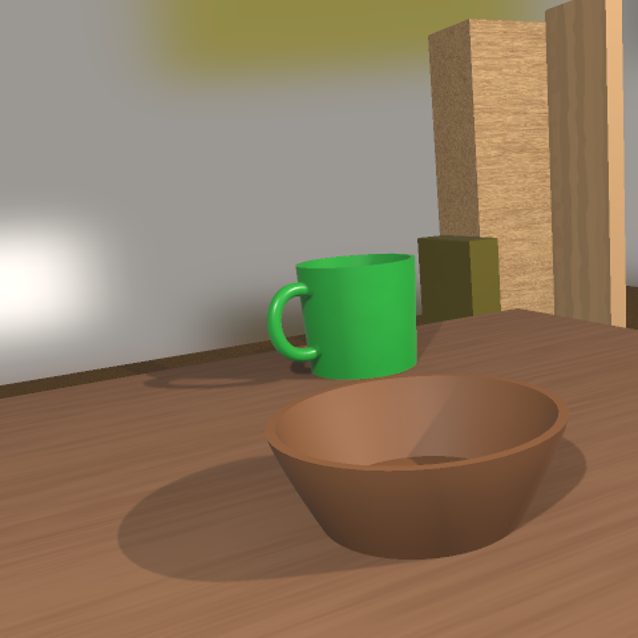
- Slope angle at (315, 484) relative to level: 68 deg
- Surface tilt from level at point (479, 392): 69 deg
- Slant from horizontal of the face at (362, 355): 87 deg
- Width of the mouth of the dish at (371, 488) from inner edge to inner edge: 116 mm
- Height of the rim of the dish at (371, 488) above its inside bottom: 35 mm
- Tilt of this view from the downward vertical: 80 deg
